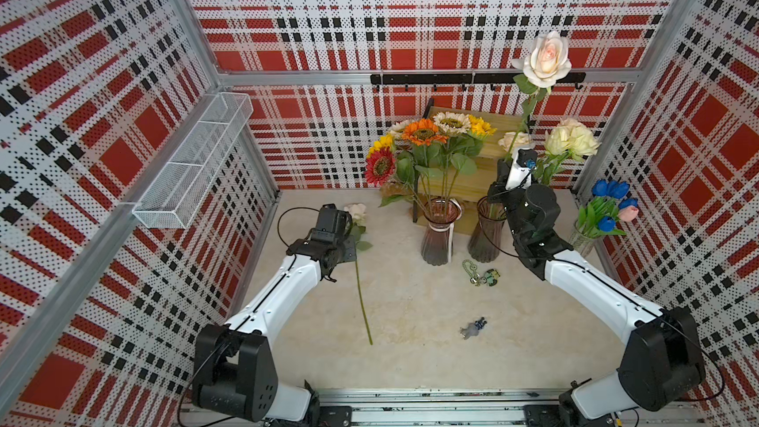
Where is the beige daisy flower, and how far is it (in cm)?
(455, 125), 75.0 cm
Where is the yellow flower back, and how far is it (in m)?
(387, 139), 0.754 m
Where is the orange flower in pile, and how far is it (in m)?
(422, 133), 0.752 m
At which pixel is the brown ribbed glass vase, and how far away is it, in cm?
(483, 247), 98.5 cm
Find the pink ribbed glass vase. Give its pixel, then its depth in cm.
(441, 214), 94.2 cm
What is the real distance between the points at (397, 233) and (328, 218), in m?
0.451
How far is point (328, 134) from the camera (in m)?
1.103
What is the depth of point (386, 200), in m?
0.768
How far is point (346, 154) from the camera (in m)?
1.177
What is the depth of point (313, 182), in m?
1.273
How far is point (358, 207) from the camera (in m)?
1.140
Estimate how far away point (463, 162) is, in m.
0.817
